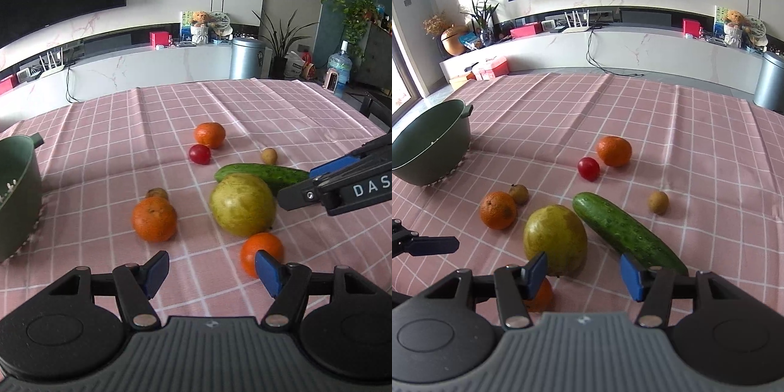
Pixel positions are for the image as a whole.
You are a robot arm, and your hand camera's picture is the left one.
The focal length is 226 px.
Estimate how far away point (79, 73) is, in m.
1.20
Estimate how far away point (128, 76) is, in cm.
138.6
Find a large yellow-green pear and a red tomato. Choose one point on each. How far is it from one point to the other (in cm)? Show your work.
Large yellow-green pear: pixel (242, 205), depth ≈ 20.4 cm
Red tomato: pixel (199, 154), depth ≈ 30.8 cm
Difference across the image ≈ 8.2 cm
Depth difference = 30.8 − 20.4 = 10.4 cm
Distance = √(difference across the image² + depth difference²) = √(8.2² + 10.4²) = 13.2 cm
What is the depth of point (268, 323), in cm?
5.7
